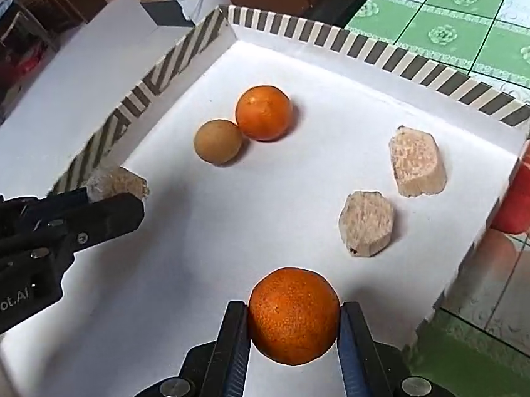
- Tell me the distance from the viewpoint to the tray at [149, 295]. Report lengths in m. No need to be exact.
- 0.21 metres
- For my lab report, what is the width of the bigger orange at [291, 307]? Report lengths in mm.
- 27 millimetres
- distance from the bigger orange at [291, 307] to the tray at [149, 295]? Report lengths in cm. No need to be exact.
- 13 centimetres
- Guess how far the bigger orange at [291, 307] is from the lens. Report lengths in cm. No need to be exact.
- 11 centimetres
